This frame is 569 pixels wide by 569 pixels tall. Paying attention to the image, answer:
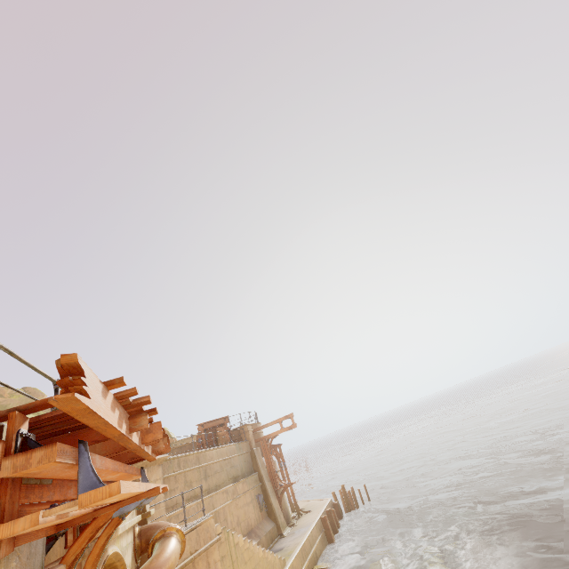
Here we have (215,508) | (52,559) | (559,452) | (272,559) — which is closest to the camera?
(52,559)

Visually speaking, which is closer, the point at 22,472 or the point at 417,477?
the point at 22,472

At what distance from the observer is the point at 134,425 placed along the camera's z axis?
305cm

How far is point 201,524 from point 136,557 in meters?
4.27

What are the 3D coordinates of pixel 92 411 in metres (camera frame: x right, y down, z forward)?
(-1.27, 0.84, 1.88)

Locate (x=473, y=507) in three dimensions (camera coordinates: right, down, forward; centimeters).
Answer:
(1218, 1436, 1834)

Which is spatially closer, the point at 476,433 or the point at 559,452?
the point at 559,452

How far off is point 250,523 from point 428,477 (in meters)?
21.0

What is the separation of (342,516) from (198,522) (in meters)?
18.2

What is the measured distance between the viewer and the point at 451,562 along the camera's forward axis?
12625mm

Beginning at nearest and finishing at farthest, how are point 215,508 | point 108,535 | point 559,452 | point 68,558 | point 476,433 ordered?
point 68,558
point 108,535
point 215,508
point 559,452
point 476,433

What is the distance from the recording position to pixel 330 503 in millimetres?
22578

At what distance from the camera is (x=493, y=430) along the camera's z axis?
3841cm

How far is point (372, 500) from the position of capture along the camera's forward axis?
28.5m

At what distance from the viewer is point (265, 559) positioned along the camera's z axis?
1212 cm

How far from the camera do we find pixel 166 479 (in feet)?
42.0

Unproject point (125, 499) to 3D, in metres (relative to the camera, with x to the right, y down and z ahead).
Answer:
(-1.45, 1.96, 2.59)

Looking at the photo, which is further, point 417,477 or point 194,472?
point 417,477

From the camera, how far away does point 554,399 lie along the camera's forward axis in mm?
43688

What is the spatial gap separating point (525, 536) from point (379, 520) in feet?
39.3

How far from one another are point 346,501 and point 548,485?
45.6 ft

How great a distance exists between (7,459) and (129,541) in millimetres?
5993

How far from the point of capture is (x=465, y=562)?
12.5 m
